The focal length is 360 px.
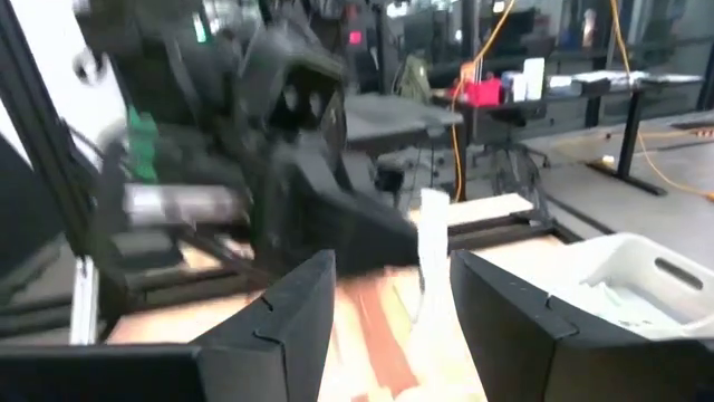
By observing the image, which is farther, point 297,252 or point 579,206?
point 579,206

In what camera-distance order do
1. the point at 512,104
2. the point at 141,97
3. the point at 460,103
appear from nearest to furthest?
1. the point at 141,97
2. the point at 512,104
3. the point at 460,103

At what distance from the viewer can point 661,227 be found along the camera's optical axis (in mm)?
2135

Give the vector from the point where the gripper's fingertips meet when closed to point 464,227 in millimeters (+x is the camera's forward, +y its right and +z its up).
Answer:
(571, 179, -30)

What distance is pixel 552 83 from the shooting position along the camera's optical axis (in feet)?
7.35

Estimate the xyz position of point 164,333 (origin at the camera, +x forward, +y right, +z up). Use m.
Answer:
(0.504, -0.281, -0.185)

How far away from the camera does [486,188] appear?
2.66 metres

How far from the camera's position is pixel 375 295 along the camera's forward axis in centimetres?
54.4

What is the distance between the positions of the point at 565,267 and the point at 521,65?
6.936ft

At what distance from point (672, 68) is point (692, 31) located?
0.36m

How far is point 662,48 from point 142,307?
4.84m

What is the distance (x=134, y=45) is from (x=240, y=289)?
444 mm

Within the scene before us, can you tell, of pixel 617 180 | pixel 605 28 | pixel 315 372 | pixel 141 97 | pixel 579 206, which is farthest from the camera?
pixel 605 28

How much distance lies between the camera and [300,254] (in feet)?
0.55

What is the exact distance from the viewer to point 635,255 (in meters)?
0.47

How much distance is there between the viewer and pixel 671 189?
2538 mm

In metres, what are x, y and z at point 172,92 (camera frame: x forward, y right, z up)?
(0.202, -0.108, 0.061)

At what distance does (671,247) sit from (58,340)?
255.0 centimetres

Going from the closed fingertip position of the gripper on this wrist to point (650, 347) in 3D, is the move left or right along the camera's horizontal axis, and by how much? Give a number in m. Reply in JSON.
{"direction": "right", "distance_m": 0.022}

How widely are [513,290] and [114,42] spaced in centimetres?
22.4

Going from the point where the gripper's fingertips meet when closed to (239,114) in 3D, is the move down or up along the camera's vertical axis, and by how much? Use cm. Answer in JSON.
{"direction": "up", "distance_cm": 6.4}

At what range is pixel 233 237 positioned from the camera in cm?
17.0

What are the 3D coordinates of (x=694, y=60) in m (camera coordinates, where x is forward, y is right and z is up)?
(3.714, 3.424, 1.457)

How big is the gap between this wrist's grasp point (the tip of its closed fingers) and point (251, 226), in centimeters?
8.2

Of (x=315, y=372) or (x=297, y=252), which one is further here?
(x=297, y=252)

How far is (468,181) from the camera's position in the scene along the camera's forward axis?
2771mm

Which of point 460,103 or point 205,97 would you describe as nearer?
point 205,97
